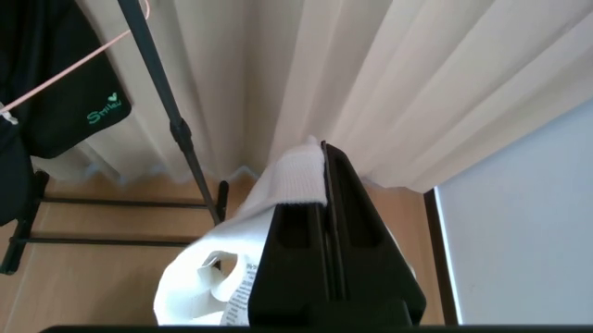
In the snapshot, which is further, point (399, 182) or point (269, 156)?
point (399, 182)

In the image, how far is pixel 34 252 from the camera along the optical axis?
1131 mm

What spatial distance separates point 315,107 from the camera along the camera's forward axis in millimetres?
868

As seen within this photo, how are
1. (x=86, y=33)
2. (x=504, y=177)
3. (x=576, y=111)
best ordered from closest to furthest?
(x=86, y=33) < (x=576, y=111) < (x=504, y=177)

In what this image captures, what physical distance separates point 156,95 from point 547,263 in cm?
121.1

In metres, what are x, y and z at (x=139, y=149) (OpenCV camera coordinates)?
(-0.585, -0.079, 1.103)

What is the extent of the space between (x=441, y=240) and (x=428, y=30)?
3.377 ft

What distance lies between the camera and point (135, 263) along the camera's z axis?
1.178 m

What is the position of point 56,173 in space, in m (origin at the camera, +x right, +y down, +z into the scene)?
(-0.971, 0.010, 1.190)

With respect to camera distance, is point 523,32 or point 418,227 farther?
point 418,227

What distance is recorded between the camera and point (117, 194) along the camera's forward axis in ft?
4.166

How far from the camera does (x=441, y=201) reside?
4.444ft

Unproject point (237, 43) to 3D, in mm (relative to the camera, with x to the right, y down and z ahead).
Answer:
(-136, -290, 681)

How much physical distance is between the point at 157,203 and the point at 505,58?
1278mm

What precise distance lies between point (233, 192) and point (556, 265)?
45.07 inches

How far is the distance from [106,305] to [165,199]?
446 millimetres

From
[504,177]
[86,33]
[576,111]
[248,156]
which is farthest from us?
[248,156]

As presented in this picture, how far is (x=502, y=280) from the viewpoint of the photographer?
1.018 meters

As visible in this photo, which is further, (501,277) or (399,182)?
(399,182)

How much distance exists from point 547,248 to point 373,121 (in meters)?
0.621

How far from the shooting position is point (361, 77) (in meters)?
0.691

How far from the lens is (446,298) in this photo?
4.187 feet

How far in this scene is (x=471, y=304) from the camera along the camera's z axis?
1158 millimetres
